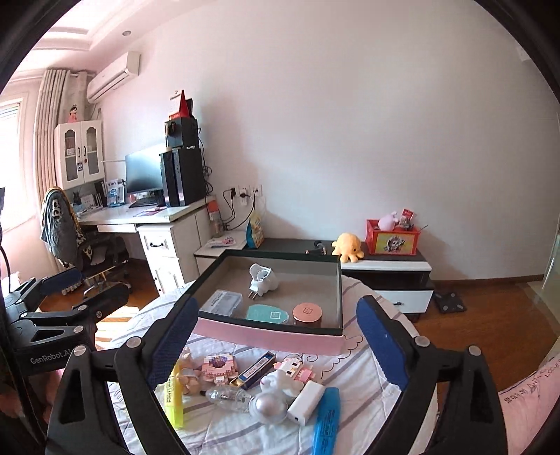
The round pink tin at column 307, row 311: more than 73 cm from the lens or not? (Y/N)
N

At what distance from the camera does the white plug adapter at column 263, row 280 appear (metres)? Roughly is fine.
It's about 0.42 m away.

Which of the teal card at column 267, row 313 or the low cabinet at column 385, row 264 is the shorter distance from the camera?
The teal card is nearer the lens.

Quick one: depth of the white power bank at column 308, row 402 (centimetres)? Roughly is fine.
19 cm.

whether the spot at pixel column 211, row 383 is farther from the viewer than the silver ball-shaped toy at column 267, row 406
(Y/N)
Y

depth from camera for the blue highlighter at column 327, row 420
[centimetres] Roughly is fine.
The camera is 18 cm from the blue highlighter at column 327, row 420.

